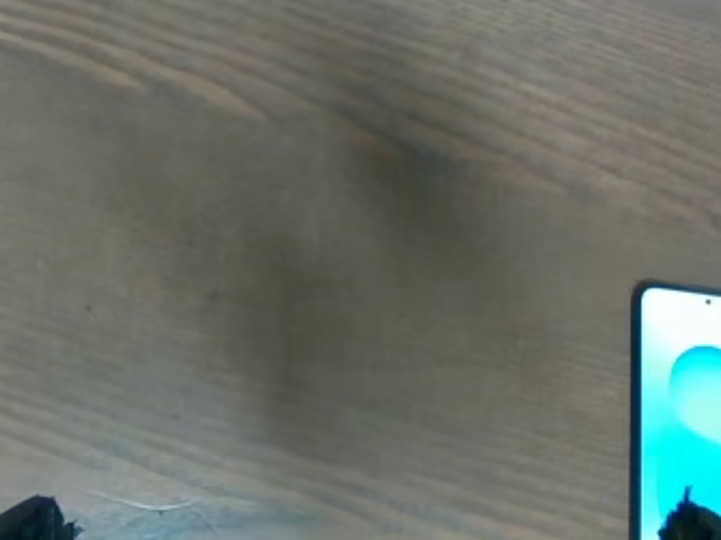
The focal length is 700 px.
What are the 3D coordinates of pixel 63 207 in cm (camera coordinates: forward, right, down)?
(33.4, -14.1, -2.9)

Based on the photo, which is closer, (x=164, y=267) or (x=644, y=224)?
(x=164, y=267)

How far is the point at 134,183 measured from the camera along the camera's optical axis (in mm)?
342

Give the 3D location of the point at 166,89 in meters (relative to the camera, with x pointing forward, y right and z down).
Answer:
(0.359, -0.098, -0.091)

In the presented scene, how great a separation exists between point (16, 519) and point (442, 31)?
35.7 centimetres

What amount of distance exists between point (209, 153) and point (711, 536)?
0.308m

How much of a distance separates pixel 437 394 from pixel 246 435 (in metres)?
0.090

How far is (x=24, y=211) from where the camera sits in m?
0.332

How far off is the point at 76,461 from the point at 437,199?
0.687ft

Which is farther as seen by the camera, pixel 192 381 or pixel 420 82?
pixel 420 82

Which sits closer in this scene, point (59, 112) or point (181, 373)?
point (181, 373)

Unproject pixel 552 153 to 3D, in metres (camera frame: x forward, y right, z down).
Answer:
(0.374, 0.102, -0.062)

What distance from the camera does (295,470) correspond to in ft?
1.020

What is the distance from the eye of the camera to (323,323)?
1.089 feet

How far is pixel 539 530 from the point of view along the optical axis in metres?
0.315

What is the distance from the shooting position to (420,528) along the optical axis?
1.015 feet

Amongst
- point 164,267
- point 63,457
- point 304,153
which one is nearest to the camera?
point 63,457

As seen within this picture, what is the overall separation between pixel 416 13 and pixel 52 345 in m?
0.255

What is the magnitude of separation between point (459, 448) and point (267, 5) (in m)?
0.251

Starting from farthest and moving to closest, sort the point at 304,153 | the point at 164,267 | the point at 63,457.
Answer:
the point at 304,153 > the point at 164,267 > the point at 63,457

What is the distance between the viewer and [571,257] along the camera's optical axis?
35.7cm

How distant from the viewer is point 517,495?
0.318 meters

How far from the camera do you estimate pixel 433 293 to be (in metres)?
0.343
